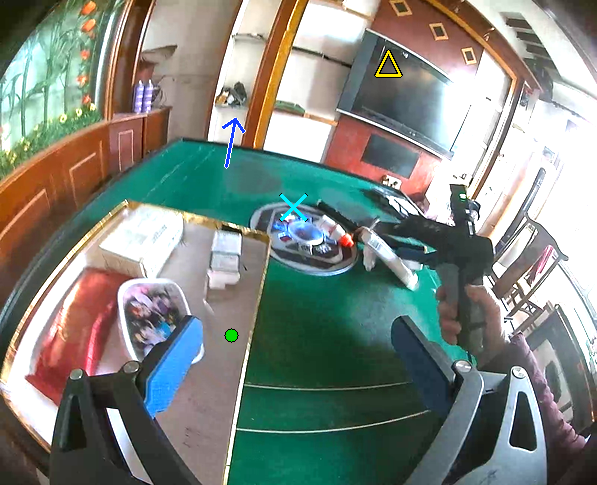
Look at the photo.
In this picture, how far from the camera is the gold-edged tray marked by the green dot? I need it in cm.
20.6 centimetres
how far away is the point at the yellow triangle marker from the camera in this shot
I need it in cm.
108.4 centimetres
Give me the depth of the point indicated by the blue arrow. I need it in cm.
135.4 centimetres
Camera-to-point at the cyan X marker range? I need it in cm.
45.1 centimetres
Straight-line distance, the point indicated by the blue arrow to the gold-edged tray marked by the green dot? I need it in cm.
155.6 centimetres
